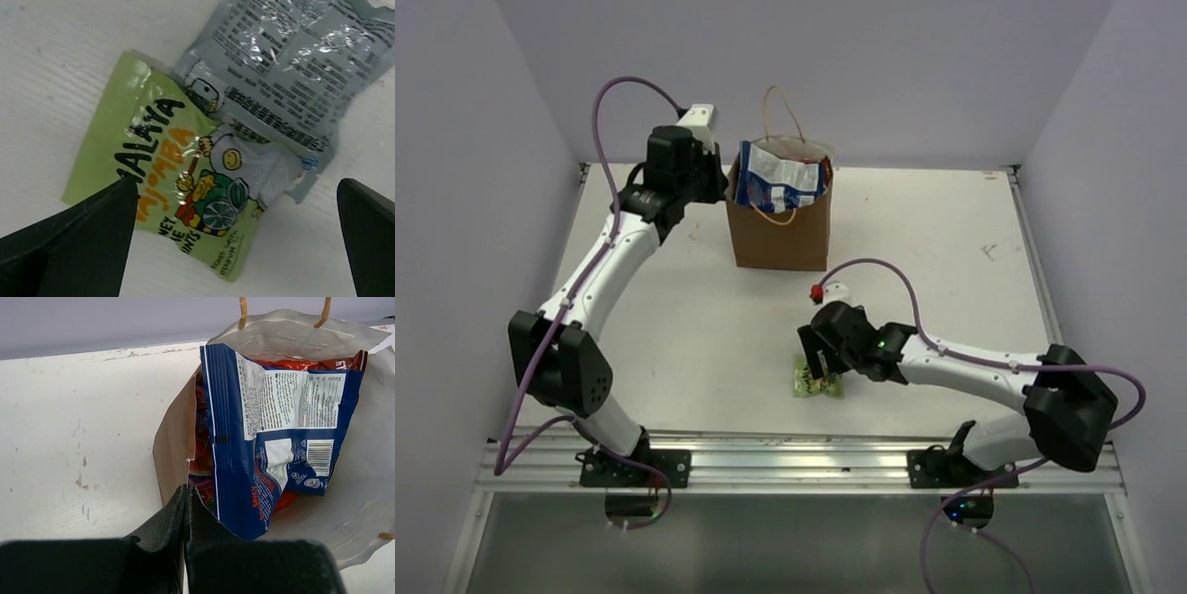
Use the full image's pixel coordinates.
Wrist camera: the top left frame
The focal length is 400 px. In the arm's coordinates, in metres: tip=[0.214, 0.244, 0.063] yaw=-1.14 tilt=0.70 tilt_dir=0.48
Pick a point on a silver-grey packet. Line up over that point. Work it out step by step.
Silver-grey packet: at (298, 65)
Spot straight below the gripper: (240, 163)
Offset right in the image ≈ 0.026 m
Offset up in the image ≈ 0.046 m
Image right, in the arm's axes = (cos(yaw), sin(yaw)) = (cos(-1.14), sin(-1.14)) = (0.418, -0.909)
Image up, in the arm's axes = (-sin(yaw), cos(yaw)) = (0.909, 0.418)
Move = offset right · image right + offset up · image up = 0.026 · (0.418, -0.909) + 0.046 · (0.909, 0.418) = (0.053, -0.004) m
Goal = tip + move = (0.214, 0.244) + (0.053, -0.004) = (0.267, 0.240) m
Length of the move = √(0.053² + (-0.004)²) = 0.053 m
Lined up to begin with (within 0.02 m)? 0.053 ≥ 0.02, so no
